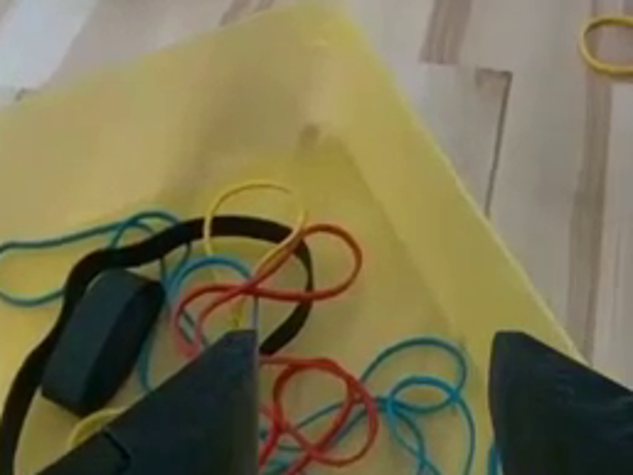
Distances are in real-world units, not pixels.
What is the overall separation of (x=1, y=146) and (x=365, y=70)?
14.1 cm

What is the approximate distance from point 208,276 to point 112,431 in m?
0.236

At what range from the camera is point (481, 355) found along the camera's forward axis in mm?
281

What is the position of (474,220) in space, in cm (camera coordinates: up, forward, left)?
(0.5, 25.1, -4.9)

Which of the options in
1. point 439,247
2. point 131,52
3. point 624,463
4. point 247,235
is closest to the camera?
point 624,463

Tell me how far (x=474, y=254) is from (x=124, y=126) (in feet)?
0.491

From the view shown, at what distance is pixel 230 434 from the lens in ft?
0.262

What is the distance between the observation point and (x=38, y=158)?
0.314m

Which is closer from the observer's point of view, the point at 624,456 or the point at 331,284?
the point at 624,456

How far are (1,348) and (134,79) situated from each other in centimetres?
11.6

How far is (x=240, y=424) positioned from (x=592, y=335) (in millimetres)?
231

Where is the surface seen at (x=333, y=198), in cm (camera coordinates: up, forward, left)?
(1.6, 33.2, -0.7)

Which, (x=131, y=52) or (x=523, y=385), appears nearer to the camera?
(x=523, y=385)

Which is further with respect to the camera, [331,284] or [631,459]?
[331,284]

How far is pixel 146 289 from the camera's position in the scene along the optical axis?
0.296 m

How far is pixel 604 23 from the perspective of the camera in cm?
37.5

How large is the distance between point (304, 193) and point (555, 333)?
0.455 feet

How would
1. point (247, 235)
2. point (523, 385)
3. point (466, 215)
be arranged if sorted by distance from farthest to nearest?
point (247, 235) → point (466, 215) → point (523, 385)

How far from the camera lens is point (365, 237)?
1.048 feet

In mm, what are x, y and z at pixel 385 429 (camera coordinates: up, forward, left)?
(-66, 274, -23)

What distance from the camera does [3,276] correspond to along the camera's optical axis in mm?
325

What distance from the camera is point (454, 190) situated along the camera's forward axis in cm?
25.7

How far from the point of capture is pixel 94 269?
30.6 centimetres
